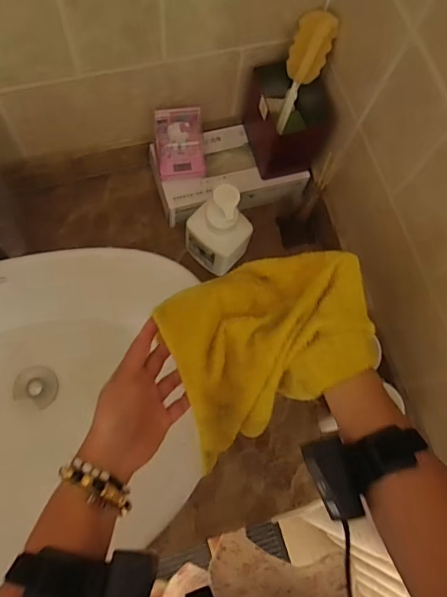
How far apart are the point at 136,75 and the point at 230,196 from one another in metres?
0.22

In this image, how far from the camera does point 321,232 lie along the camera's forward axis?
0.78 metres

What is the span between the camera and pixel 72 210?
0.77 meters

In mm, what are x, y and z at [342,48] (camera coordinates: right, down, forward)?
(152, -319, 592)

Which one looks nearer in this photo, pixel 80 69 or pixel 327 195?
pixel 80 69

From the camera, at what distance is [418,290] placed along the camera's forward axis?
578 mm

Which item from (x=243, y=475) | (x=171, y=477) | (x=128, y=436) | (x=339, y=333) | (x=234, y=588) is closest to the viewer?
(x=128, y=436)

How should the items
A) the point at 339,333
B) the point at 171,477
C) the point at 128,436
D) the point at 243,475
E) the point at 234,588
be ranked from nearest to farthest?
the point at 128,436, the point at 339,333, the point at 171,477, the point at 234,588, the point at 243,475

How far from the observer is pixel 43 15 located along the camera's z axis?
496 millimetres

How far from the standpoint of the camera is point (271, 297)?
20.59 inches

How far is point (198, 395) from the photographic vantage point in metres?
0.45

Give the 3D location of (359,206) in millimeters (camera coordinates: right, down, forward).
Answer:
(191, -130, 656)

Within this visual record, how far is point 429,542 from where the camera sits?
0.37m

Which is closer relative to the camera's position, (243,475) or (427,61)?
(427,61)

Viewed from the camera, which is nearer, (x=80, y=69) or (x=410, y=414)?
(x=80, y=69)

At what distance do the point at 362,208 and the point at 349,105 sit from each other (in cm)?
13.8

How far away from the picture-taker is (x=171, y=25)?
1.851 feet

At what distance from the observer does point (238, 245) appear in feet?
2.23

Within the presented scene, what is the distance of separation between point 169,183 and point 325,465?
48.0 centimetres

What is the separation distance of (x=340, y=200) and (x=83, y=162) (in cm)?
43.1

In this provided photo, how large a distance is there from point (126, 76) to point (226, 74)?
0.497ft

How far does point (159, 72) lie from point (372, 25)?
0.916ft

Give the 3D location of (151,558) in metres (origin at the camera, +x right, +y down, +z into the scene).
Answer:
(-0.055, 0.197, 0.349)
